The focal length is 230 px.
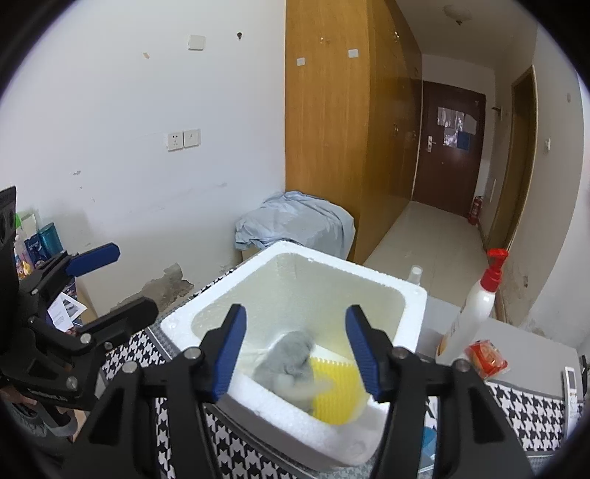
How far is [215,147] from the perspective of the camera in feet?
3.406

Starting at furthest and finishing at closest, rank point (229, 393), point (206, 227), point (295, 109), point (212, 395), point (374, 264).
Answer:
point (374, 264) → point (295, 109) → point (206, 227) → point (229, 393) → point (212, 395)

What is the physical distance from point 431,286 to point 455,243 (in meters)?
1.046

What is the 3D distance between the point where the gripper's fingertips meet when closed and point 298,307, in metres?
0.163

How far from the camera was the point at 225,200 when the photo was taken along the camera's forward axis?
4.013ft

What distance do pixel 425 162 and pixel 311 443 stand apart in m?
3.778

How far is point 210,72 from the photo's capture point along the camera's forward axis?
2.633ft

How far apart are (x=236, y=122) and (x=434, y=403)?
1.360 m

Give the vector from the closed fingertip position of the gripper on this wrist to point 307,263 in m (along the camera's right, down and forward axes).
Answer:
(0.012, -0.023, 0.119)

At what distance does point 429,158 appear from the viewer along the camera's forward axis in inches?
111.92

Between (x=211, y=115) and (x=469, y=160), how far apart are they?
3447 millimetres

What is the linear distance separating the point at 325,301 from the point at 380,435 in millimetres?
177

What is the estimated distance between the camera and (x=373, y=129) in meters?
1.143

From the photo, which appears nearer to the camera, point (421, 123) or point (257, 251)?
point (257, 251)

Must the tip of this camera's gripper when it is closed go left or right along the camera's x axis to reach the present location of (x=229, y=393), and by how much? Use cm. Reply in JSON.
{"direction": "left", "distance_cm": 4.1}

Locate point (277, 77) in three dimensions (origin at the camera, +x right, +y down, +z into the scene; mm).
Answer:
(-113, -1123, 1140)

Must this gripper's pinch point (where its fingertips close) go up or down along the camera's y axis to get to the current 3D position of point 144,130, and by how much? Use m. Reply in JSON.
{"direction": "up", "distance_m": 0.547}

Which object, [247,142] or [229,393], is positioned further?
[247,142]

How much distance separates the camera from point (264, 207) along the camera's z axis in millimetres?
1451

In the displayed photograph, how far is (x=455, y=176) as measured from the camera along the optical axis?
268.4cm

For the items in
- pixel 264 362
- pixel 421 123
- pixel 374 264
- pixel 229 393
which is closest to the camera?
pixel 229 393

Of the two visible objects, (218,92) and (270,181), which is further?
(270,181)

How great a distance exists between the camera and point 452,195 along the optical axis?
9.328 feet

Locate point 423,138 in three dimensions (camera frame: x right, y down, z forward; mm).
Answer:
(1970, -1727, 2753)

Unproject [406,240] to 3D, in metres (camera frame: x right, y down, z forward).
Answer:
(1.169, -0.107, 2.167)

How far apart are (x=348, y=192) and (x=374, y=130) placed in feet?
1.412

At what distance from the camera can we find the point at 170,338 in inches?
5.64
